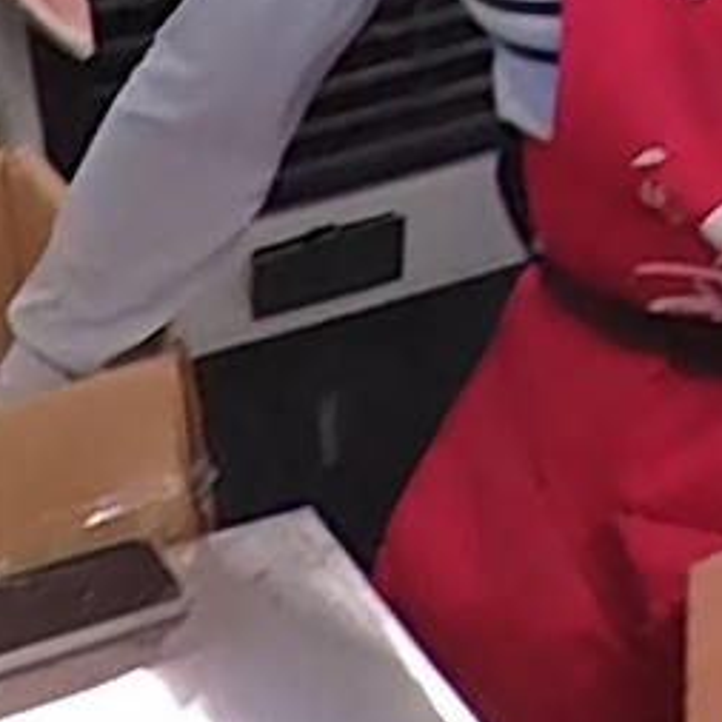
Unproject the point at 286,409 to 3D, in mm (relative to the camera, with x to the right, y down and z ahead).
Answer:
(-97, 63, 2219)

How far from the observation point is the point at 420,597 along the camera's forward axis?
1.053 meters

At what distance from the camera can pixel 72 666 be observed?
0.957 metres

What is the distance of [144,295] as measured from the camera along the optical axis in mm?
1033

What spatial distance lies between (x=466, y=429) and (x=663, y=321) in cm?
16.4

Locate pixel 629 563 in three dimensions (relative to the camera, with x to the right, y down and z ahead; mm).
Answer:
(142, 108, 928)

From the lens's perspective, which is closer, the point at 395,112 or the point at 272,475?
the point at 395,112

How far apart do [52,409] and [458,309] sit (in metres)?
1.105

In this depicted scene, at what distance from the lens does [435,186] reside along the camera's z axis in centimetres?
197.6

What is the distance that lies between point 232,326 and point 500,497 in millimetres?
1089

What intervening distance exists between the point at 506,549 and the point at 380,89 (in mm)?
1133

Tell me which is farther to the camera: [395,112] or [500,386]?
[395,112]

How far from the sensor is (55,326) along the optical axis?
1.035 m

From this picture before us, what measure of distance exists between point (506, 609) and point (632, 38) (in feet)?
1.220

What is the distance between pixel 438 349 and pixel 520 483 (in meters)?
1.141

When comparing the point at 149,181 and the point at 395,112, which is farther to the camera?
the point at 395,112

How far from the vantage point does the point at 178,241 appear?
1022mm

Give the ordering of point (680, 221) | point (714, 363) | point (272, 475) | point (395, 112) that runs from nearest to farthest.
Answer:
point (680, 221)
point (714, 363)
point (395, 112)
point (272, 475)

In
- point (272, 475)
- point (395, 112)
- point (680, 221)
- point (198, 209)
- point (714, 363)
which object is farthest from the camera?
point (272, 475)

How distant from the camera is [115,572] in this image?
1.017 meters

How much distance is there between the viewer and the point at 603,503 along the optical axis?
0.933 meters

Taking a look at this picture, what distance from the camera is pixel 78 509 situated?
1.029m

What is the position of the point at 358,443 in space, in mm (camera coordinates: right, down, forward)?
(-4, 106, 2198)
